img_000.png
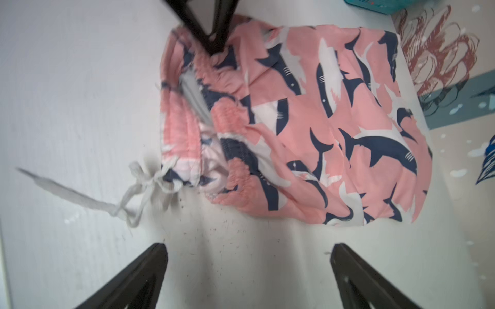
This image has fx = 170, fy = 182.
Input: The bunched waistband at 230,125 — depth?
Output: About 15.5cm.
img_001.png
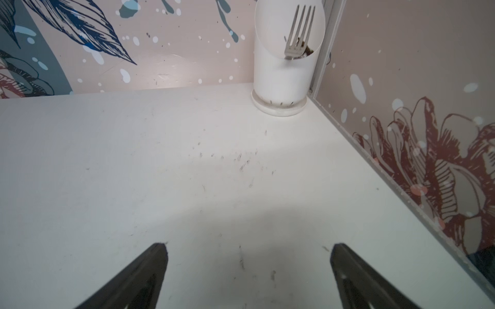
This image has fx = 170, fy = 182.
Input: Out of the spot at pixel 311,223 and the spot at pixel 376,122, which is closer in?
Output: The spot at pixel 311,223.
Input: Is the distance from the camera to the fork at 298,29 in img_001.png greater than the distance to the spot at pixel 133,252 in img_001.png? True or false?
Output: True.
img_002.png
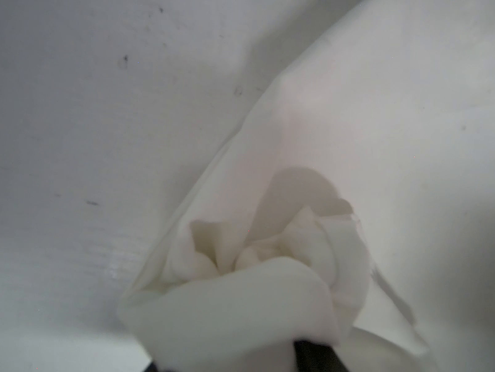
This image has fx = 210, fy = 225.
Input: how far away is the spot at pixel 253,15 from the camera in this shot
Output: About 8.0cm.
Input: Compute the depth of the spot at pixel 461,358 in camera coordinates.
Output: About 13.3cm.
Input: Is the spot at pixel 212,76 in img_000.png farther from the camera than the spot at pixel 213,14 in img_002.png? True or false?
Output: True.
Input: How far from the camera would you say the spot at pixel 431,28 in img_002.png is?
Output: About 8.9cm.
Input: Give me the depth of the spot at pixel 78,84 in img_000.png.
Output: About 13.9cm.
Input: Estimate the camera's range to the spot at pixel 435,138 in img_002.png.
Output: About 10.0cm.
